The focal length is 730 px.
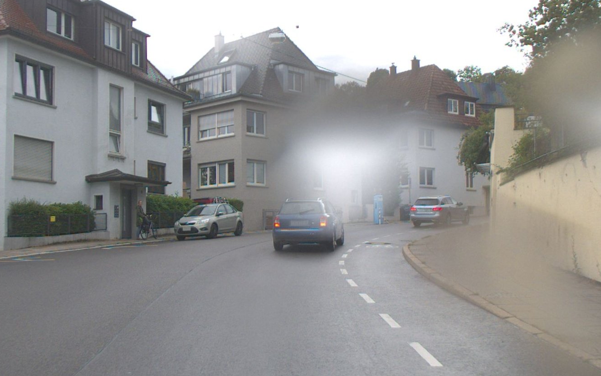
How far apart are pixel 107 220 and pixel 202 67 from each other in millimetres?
26379

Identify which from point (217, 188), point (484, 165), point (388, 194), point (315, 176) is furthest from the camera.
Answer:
point (388, 194)

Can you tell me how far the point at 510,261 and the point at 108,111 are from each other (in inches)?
894

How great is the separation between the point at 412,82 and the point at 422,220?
1262 inches

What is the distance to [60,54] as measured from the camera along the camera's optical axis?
3014cm

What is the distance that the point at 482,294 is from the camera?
11.0 m

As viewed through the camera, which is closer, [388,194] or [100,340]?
[100,340]

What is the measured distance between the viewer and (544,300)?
10522 millimetres

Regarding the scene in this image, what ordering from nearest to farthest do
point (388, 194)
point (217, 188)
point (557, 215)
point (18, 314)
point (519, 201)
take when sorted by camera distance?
point (18, 314), point (557, 215), point (519, 201), point (217, 188), point (388, 194)

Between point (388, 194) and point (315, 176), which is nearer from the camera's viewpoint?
point (315, 176)

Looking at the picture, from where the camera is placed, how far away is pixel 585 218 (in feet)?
42.5

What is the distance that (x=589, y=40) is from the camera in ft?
48.2

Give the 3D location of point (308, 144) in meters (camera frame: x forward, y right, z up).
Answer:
(49.82, 0.50, 2.82)

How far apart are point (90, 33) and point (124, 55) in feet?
7.66

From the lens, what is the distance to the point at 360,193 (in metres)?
53.8

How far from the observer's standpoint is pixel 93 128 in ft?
106

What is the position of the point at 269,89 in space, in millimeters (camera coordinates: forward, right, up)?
(47636, -2034, 6123)

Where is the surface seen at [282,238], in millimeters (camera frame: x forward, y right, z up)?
(19988, -498, -1318)

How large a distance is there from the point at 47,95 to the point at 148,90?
7.26 meters

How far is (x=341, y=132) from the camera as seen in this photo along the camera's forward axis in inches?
2070

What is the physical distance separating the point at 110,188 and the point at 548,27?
2218 centimetres

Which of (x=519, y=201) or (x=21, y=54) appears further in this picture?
(x=21, y=54)

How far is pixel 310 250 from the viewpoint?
20.1m
